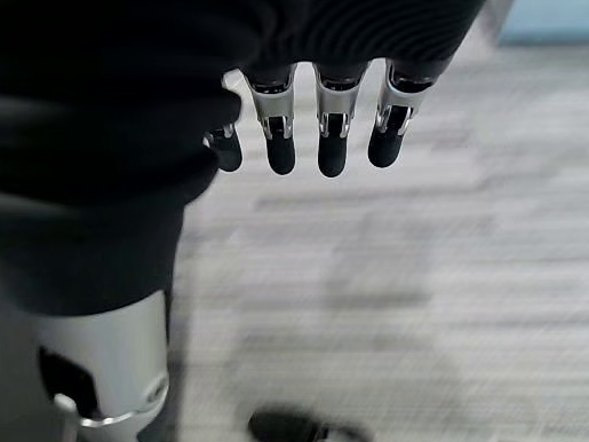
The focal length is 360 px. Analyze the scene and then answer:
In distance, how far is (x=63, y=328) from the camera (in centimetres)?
6.4

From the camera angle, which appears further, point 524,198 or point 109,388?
point 524,198

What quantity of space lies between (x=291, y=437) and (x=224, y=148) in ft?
1.58

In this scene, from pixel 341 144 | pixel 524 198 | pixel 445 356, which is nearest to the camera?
pixel 341 144

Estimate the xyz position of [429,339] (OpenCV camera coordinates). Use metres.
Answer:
(0.226, 0.198, 0.588)

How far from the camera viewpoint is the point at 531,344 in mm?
567

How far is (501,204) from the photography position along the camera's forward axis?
26.35 inches

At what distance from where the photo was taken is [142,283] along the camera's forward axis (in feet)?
0.24

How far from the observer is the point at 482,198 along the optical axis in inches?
26.69

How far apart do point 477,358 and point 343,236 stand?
0.30 m

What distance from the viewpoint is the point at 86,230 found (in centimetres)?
5.9

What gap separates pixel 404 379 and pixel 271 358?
0.22 meters

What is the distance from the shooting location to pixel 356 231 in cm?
68.0

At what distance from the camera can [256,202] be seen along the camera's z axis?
732 mm

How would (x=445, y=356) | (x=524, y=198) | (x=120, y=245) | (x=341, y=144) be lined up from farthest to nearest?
(x=524, y=198) > (x=445, y=356) > (x=341, y=144) > (x=120, y=245)

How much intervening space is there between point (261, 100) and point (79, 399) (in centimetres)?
11.4

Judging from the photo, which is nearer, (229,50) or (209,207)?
(229,50)

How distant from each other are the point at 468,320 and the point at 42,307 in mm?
647

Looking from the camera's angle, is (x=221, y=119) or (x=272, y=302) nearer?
(x=221, y=119)

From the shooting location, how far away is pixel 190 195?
0.264ft

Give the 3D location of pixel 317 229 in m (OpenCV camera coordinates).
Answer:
(0.044, 0.017, 0.691)

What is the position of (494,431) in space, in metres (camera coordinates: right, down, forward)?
(0.307, 0.321, 0.524)

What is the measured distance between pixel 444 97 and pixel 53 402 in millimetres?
840
